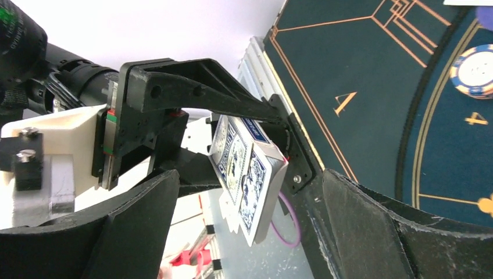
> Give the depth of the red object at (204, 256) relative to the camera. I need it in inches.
about 33.8 inches
